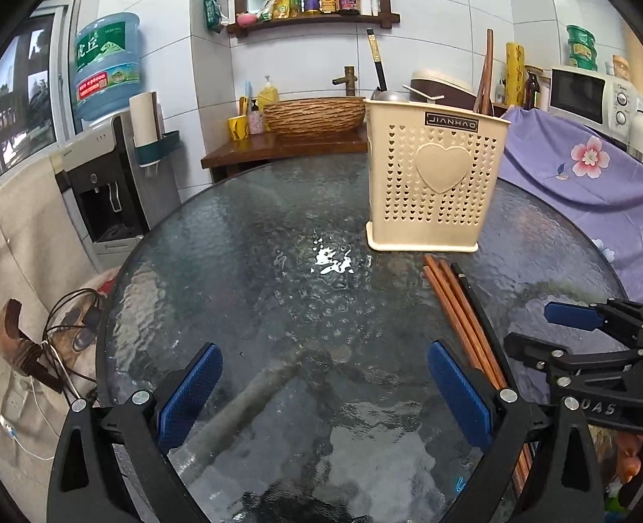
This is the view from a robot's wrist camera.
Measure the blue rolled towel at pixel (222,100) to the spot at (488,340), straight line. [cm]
Can't see any blue rolled towel
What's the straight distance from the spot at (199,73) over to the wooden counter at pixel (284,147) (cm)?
46.0
